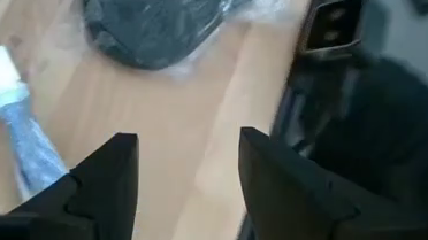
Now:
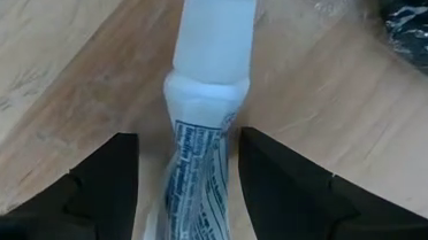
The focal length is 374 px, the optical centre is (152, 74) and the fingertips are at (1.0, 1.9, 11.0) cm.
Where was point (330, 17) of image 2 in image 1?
[79, 54]
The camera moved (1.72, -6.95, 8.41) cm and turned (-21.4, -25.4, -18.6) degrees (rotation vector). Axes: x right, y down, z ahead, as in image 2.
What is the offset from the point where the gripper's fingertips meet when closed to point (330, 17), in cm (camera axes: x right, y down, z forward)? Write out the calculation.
Same point in image 1: (79, 54)
Lens distortion: small
With the camera's turn undone = (79, 54) rotated by (21.4, 25.4, 18.6) degrees = (285, -95)
Disparity in y = -95 - 17 = -112 px
Pixels from centre = -95 - 74 = -169 px
Depth = (focal length * move down - pixels from centre * move ahead) / disparity = (374 * (-6.95) - (-169) * 8.41) / (-112) = (-2599.3 - (-1421.29)) / (-112) = -1178.01 / (-112) = 10.5 cm
Right of the camera = (x - centre x) * depth / focal length = (330 - 152) * 10.5 / 374 = 5.0 cm
Down from the camera = (y - centre y) * depth / focal length = (17 - 74) * 10.5 / 374 = -1.6 cm
Offset = (right, down, depth) - fingertips = (5.0, -1.6, 10.5) - (1.0, 1.9, 11.0) = (4.0, -3.5, -0.5) cm
Between the fingers? no
